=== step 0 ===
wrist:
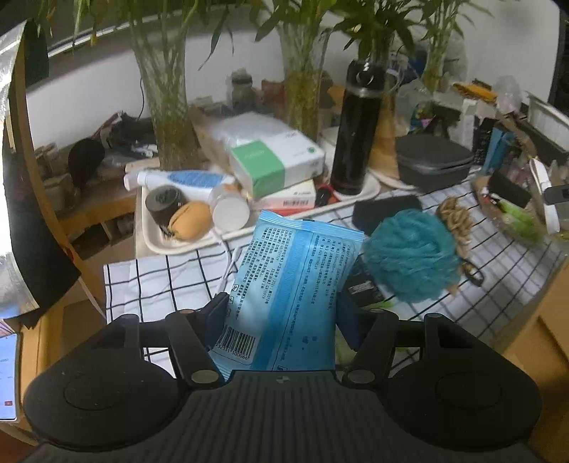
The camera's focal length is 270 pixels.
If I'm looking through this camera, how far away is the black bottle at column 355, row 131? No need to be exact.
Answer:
Somewhere near 0.39 m.
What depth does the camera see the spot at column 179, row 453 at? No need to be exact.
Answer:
The camera is 0.03 m from the spot at column 179, row 453.
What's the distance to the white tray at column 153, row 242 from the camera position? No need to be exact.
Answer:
Somewhere near 0.36 m.
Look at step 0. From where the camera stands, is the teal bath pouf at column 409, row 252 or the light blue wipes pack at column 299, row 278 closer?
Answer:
I'd say the light blue wipes pack.
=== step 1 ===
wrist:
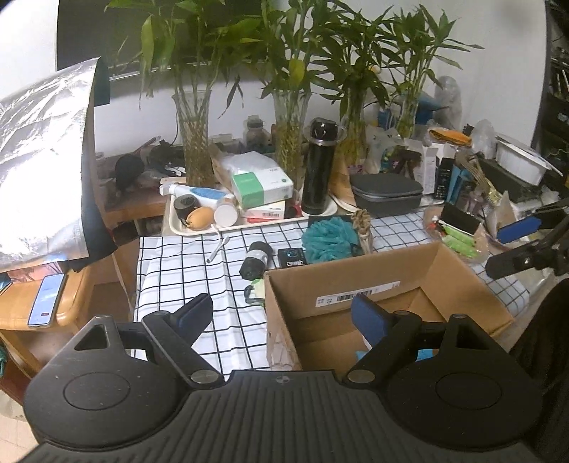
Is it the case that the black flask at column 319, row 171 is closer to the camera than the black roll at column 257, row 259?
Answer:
no
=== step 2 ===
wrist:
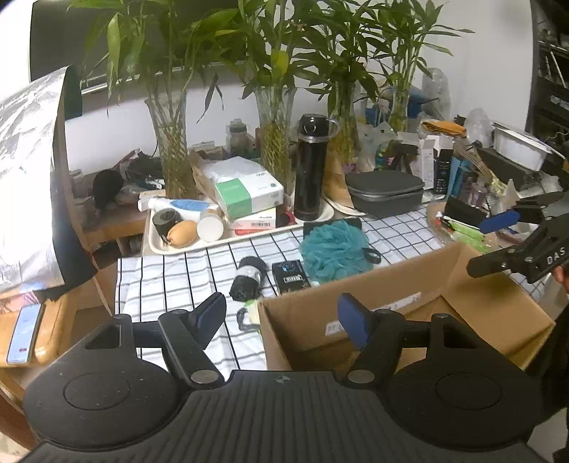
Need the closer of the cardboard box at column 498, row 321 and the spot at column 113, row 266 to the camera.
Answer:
The cardboard box at column 498, row 321 is closer to the camera.
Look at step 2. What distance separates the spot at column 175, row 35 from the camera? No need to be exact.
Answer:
It's roughly 0.39 m from the lens.
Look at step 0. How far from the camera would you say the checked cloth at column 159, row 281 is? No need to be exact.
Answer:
Close to 0.32 m.
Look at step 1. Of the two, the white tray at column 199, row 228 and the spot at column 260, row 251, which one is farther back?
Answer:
The white tray at column 199, row 228 is the more distant one.
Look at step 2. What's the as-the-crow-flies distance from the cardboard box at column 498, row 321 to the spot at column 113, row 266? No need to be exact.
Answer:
About 1.04 m apart.
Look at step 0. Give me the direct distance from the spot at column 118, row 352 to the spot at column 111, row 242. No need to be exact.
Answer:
Best guess: 0.77 m.
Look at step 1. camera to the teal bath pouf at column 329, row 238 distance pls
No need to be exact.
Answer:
Looks like 0.45 m.
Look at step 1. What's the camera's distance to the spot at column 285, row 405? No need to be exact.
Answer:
The spot at column 285, row 405 sits about 0.05 m away.
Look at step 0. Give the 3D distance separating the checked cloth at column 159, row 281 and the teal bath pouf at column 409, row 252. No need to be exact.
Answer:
Straight line: 0.31 m.
